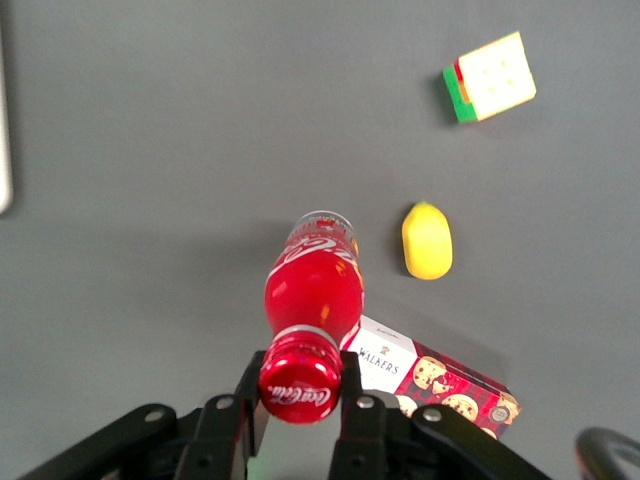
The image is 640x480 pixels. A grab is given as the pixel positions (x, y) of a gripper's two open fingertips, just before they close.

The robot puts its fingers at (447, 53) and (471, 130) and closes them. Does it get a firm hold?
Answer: Yes

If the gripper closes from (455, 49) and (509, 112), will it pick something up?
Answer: Yes

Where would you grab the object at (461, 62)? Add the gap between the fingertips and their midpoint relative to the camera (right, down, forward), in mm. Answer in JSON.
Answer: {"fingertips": [[471, 127], [497, 33]], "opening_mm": 88, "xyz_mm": [155, -154, 373]}

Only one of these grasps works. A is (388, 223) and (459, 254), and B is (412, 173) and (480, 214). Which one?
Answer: A

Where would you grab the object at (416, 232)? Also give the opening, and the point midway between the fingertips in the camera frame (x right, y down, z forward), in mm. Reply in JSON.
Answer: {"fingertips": [[392, 243], [452, 235]], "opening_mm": 66, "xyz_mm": [107, -1, 421]}

